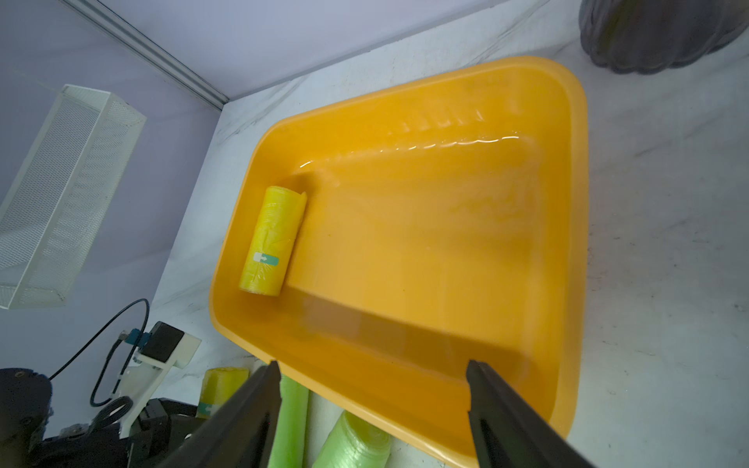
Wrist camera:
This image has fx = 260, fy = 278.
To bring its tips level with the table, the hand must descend 152 millimeters.
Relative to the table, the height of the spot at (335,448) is 45 millimeters.
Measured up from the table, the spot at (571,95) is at 68 millimeters.
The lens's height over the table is 244 millimeters.
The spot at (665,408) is 0 millimeters above the table.
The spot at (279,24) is 70 millimeters above the table.
